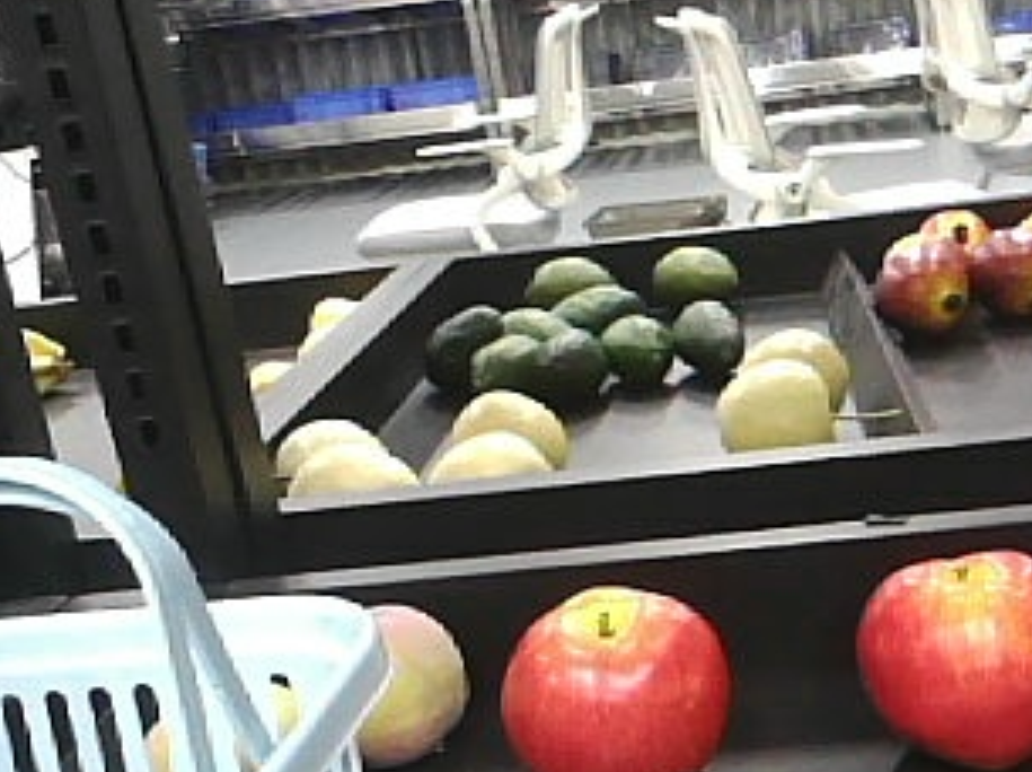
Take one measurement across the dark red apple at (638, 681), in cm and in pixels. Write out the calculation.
Actual span ≈ 9.7 cm
Endpoints: (511, 745), (717, 642)
Apparent span = √((717 − 511)² + (745 − 642)²) = 230 px
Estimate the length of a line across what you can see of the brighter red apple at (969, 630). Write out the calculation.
Actual span ≈ 9.2 cm
Endpoints: (958, 555), (991, 770)
Apparent span = √((991 − 958)² + (770 − 555)²) = 218 px
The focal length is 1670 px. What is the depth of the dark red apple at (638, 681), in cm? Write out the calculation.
Depth = focal length × actual span ÷ apparent span = 1670 × 9.7 ÷ 230 = 70.4 cm
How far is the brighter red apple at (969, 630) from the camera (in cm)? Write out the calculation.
Depth = focal length × actual span ÷ apparent span = 1670 × 9.2 ÷ 218 = 70.5 cm
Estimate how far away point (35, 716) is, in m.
0.594
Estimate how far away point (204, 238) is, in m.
0.878
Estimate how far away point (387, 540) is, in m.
0.929
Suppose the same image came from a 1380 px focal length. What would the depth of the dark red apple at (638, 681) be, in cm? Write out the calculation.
Depth = focal length × actual span ÷ apparent span = 1380 × 9.7 ÷ 230 = 58.2 cm
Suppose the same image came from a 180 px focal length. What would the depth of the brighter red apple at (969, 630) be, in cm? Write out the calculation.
Depth = focal length × actual span ÷ apparent span = 180 × 9.2 ÷ 218 = 7.6 cm
